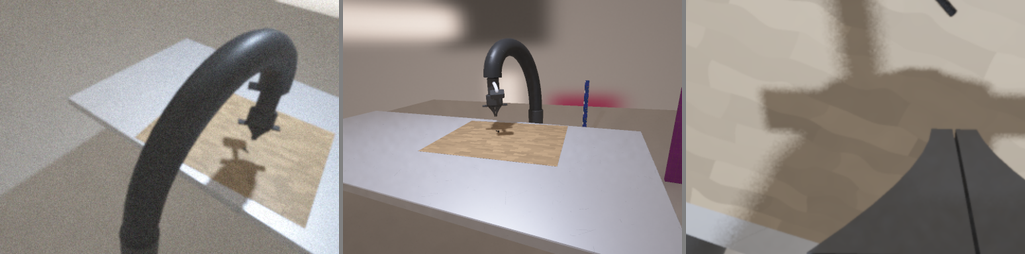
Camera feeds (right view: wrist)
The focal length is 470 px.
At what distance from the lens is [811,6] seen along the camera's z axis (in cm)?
18.6

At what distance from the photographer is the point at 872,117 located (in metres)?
0.214

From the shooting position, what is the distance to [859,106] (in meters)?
0.212

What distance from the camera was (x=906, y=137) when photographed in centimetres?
21.9

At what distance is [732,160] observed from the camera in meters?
0.239

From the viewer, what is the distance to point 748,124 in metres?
0.225

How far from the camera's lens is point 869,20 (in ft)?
0.610

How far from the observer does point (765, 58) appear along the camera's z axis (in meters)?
0.202
